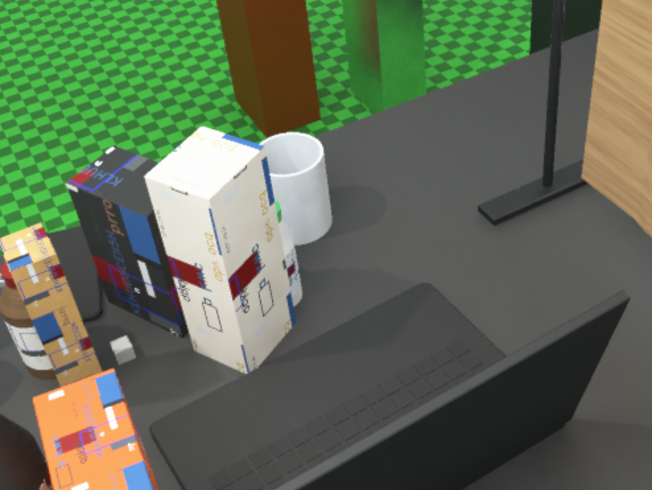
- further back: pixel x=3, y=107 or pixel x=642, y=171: Pixel x=3, y=107
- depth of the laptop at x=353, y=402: 85.6 cm
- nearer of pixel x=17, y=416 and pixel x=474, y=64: Pixel x=17, y=416
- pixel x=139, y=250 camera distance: 89.1 cm
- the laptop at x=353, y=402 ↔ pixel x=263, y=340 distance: 10.9 cm
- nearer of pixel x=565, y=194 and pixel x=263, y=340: Pixel x=263, y=340
